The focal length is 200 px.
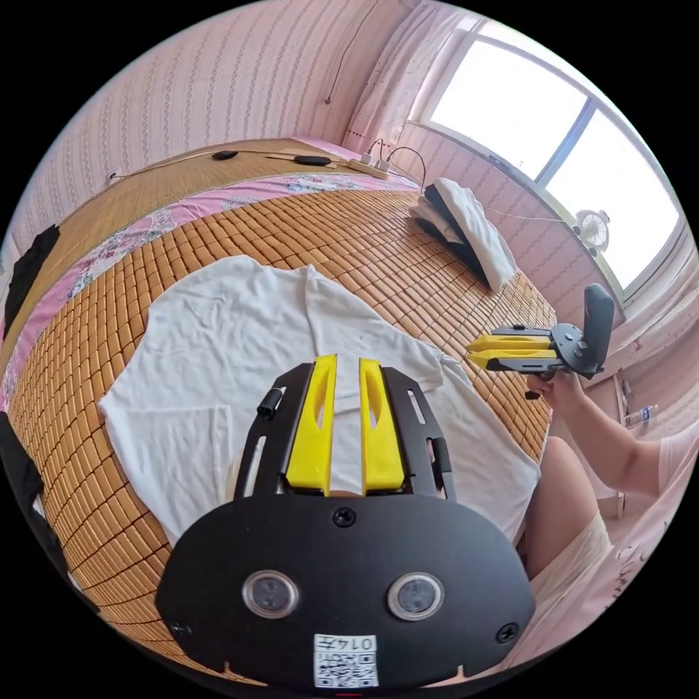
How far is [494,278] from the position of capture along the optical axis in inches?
17.20

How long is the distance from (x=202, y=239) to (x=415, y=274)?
424 millimetres

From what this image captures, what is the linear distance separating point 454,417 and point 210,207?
2.123 ft

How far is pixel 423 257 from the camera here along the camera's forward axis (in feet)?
1.420

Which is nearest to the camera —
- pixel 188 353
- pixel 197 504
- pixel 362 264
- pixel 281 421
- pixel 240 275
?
pixel 281 421

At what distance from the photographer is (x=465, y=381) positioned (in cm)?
28.7

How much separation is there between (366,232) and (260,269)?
0.272 metres

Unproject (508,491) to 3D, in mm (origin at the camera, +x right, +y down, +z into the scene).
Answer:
(254, 219, 229)

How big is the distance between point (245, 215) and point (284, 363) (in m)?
0.365

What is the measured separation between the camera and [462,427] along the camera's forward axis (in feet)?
0.840

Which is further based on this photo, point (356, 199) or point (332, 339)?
point (356, 199)

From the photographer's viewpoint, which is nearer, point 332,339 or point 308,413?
point 308,413

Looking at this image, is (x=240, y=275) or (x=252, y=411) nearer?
(x=252, y=411)

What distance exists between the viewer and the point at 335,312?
28.3cm

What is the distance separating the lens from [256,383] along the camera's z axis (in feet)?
0.702

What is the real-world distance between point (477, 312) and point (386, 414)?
0.423 m

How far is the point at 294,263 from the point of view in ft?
1.009

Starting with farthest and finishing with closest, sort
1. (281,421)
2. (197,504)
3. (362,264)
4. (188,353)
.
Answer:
(362,264), (188,353), (197,504), (281,421)

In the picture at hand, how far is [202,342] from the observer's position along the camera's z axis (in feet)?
0.691

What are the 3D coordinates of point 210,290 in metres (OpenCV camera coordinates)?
(-0.196, -0.090, 0.233)

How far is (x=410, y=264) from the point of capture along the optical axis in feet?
1.318

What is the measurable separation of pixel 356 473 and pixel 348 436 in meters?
0.042

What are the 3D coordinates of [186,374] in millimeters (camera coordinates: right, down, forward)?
(-192, 21, 190)
